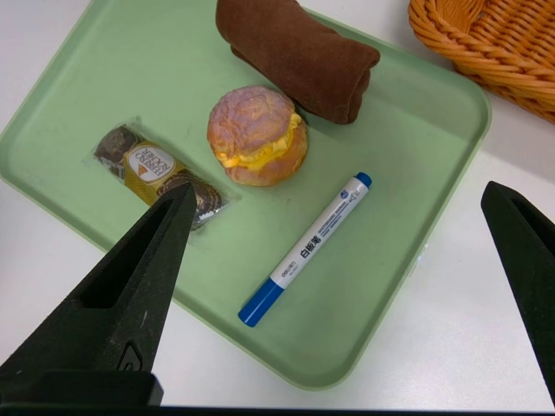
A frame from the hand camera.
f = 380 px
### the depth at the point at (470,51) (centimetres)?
21.5 centimetres.

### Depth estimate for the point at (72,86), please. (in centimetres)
37.7 centimetres.

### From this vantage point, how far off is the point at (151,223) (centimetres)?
9.9 centimetres.

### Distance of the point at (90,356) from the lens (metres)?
0.065 metres.

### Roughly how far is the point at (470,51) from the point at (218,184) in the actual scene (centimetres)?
21.1 centimetres.

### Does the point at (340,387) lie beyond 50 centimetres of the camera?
No.

